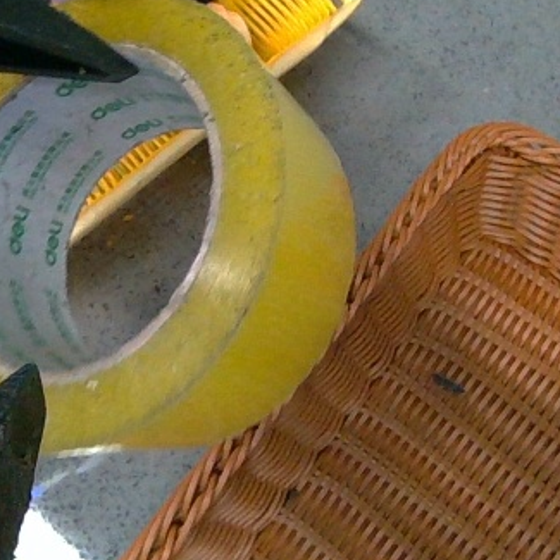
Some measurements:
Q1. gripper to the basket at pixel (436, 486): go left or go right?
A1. right

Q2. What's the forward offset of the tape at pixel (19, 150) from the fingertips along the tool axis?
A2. 0.097 meters

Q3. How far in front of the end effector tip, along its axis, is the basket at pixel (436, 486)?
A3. 0.137 meters

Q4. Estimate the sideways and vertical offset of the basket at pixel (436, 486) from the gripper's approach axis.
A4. 0.073 meters right and 0.189 meters down

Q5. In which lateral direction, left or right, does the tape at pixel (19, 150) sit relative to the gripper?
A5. left

